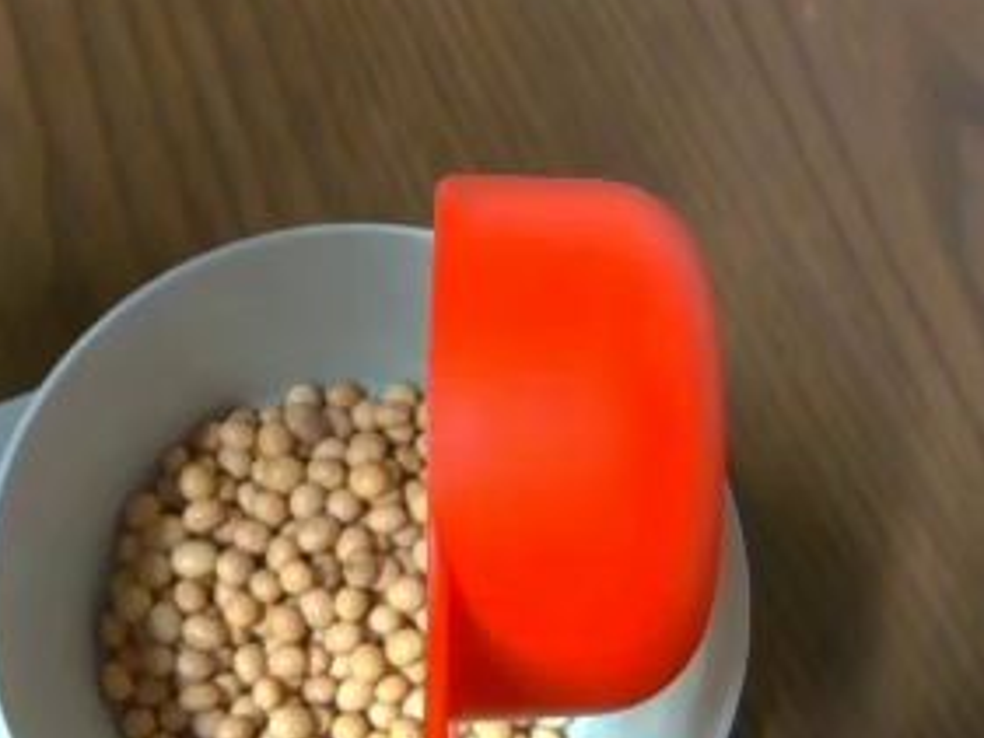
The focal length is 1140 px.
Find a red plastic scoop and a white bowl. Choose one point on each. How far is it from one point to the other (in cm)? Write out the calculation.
Red plastic scoop: at (569, 327), depth ≈ 10.3 cm
White bowl: at (281, 309), depth ≈ 20.2 cm
Gap in the image plane ≈ 4.3 cm
Depth gap = 20.2 - 10.3 = 9.9 cm
Distance = √(gap in the image plane² + depth gap²) = √(4.3² + 9.9²) = 10.8 cm
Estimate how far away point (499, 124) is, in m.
0.297
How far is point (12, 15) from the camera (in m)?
0.288
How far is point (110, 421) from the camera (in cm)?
19.3
